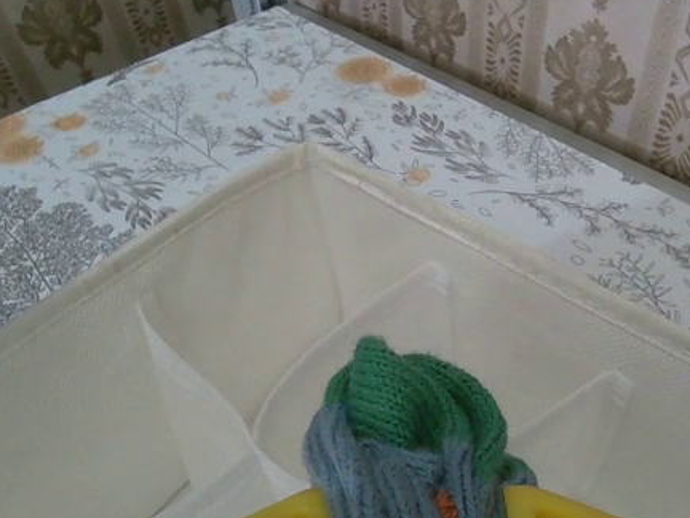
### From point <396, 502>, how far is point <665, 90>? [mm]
350

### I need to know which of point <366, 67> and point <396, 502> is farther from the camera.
point <366, 67>

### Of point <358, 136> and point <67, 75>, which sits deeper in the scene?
point <67, 75>

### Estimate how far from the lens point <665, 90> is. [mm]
349

